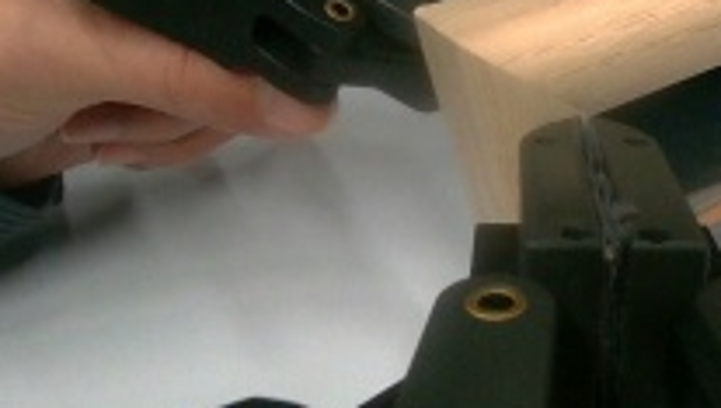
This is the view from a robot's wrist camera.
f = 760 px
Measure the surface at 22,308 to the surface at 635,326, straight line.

Around 21.0 centimeters.

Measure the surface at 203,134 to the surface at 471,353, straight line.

Around 15.5 centimeters.

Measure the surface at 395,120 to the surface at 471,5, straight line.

Around 15.2 centimeters.

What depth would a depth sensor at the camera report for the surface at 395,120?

Around 25.9 centimeters.

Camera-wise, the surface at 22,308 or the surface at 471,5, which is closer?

The surface at 471,5.

